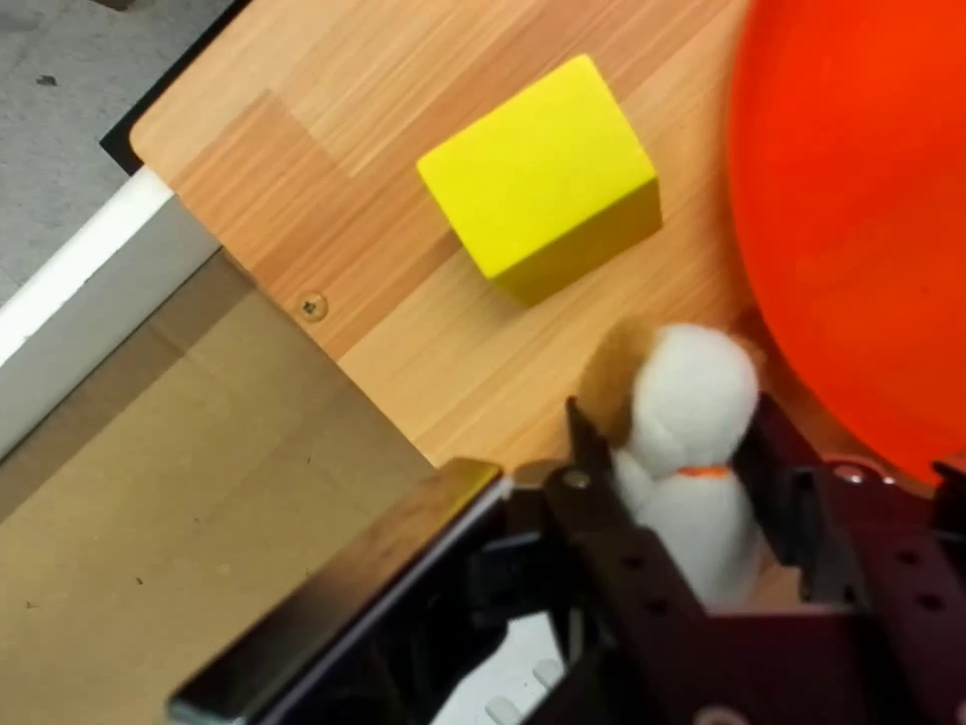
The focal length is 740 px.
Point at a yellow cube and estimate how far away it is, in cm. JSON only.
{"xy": [545, 180], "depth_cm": 14.6}
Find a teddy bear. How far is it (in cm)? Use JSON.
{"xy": [695, 394], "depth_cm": 14.4}
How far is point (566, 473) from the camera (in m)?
0.132
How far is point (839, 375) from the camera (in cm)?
18.4
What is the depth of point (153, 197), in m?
0.197
